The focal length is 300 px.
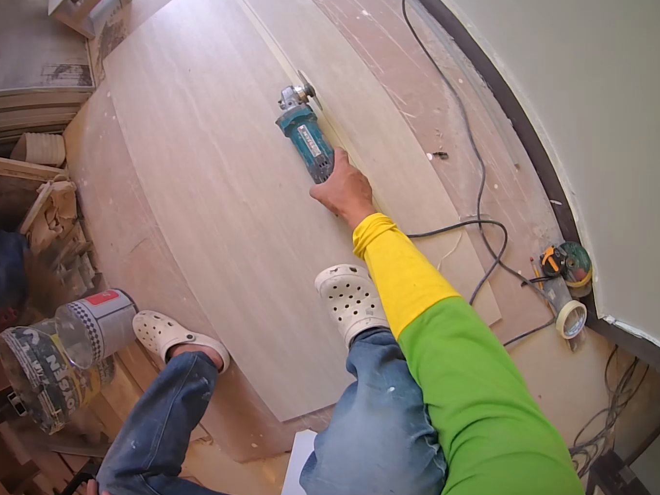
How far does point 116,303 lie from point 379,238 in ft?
2.17

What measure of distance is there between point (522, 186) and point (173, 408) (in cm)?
85.9

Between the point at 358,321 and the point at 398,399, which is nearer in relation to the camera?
the point at 398,399

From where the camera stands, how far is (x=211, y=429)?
2.390 feet

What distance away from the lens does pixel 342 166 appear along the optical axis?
1.665 ft

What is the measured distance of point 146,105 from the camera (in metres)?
0.61

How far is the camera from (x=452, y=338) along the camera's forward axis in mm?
284

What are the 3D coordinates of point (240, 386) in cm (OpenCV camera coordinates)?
(-22.4, 35.5, 68.3)

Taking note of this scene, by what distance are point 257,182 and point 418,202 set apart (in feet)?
1.09

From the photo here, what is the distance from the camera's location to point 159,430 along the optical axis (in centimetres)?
39.8

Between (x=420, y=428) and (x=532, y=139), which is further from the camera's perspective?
(x=532, y=139)

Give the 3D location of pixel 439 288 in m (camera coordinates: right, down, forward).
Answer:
(0.130, 0.049, 0.338)

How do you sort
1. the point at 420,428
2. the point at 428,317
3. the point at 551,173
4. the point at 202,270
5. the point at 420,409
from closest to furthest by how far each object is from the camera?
the point at 420,428 < the point at 420,409 < the point at 428,317 < the point at 551,173 < the point at 202,270

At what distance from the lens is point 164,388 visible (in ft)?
1.61

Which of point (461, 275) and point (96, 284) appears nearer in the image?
point (461, 275)

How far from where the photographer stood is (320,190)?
51.0 cm

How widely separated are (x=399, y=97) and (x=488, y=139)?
21.7 centimetres

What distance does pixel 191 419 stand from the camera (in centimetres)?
49.2

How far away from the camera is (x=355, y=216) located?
1.541ft

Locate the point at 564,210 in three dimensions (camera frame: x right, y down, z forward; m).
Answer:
(0.521, -0.080, 0.515)

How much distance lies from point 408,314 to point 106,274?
2.691ft

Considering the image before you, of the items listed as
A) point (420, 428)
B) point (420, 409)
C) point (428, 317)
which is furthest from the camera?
point (428, 317)

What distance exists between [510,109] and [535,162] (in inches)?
5.29
